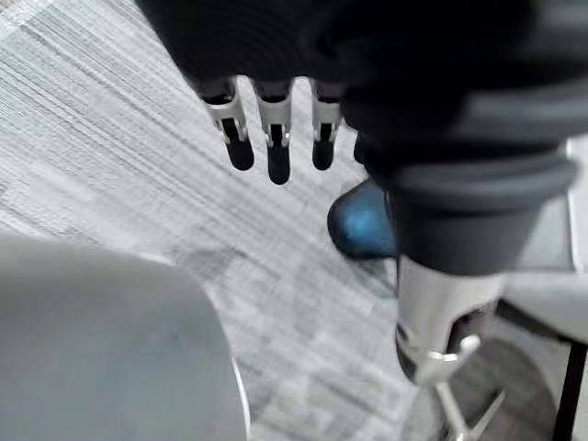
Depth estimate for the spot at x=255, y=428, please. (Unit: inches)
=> I'd say 20.9 in.
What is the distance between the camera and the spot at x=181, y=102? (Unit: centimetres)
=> Estimated at 57.1 cm.
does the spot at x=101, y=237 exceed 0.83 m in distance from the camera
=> no
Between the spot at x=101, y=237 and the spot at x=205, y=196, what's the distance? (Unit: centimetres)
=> The distance is about 19.0 cm.
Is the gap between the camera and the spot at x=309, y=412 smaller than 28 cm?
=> no
